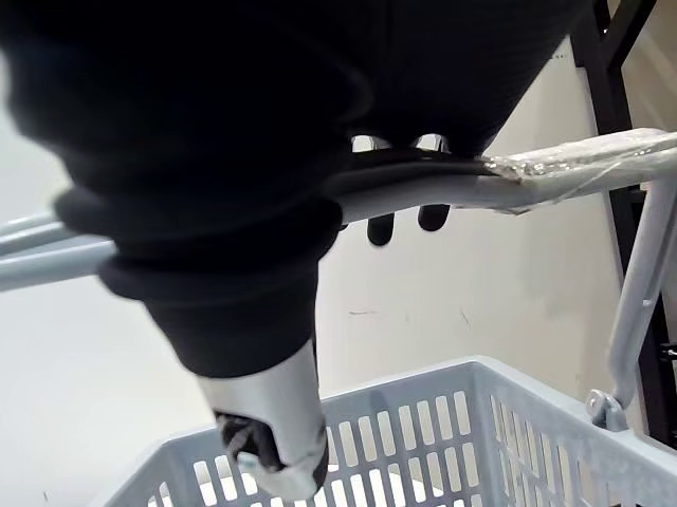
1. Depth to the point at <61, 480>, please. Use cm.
55 cm.
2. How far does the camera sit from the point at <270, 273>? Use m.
0.07 m.
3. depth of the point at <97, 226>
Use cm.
6 cm.
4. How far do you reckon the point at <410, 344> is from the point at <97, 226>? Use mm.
557 mm.
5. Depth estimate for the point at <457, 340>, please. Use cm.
57 cm.
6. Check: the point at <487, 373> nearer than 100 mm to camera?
No.
